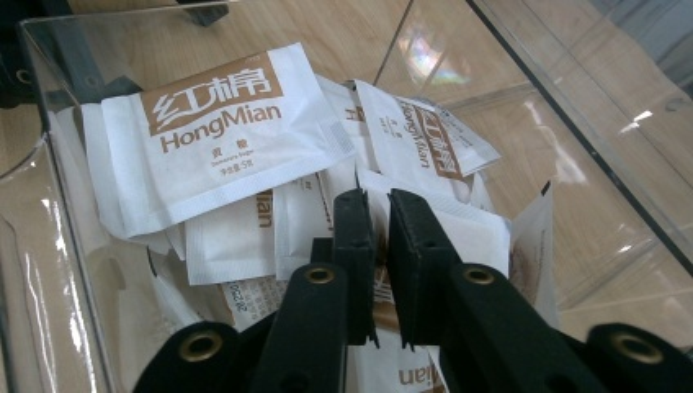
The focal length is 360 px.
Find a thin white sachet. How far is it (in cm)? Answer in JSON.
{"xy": [412, 144], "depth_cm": 14.6}
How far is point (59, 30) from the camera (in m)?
0.12
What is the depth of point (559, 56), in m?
0.32
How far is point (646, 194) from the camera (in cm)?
26.9
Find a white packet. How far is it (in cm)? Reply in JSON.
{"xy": [232, 131], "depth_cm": 10.7}
